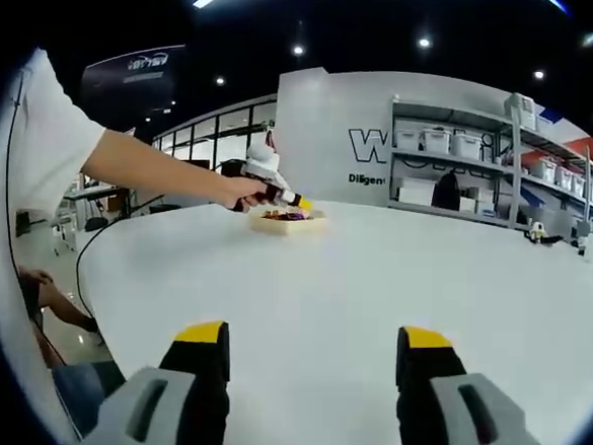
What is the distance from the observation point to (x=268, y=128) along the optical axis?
136.77 inches

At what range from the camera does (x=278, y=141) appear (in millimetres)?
2869

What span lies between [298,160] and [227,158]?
1.95 m

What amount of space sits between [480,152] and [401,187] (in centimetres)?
118.0

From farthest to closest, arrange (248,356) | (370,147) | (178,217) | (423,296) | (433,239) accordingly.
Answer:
(370,147)
(178,217)
(433,239)
(423,296)
(248,356)

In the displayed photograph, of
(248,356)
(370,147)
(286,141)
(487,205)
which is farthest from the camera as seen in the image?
(286,141)

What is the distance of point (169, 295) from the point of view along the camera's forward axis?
0.20 meters

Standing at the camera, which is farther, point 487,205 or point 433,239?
point 487,205

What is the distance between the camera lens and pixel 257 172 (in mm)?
414

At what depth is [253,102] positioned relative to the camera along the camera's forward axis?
3.64 meters

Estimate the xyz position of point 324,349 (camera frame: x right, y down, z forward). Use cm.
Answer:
(2.1, 9.9, 14.5)

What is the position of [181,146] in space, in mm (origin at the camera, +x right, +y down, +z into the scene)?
(-2948, -1957, 4661)

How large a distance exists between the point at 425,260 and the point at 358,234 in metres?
0.19

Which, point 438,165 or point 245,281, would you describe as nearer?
point 245,281

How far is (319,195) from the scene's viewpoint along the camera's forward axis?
2.85m

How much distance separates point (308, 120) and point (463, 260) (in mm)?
2765

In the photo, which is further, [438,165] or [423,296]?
[438,165]

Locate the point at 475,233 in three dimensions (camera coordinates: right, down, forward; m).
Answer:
(0.643, 0.034, 0.568)

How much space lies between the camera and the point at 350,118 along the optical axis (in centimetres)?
252.6

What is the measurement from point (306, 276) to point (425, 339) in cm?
20.5

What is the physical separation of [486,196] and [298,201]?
2380mm

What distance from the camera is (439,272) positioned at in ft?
0.92

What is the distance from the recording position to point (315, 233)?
497 millimetres
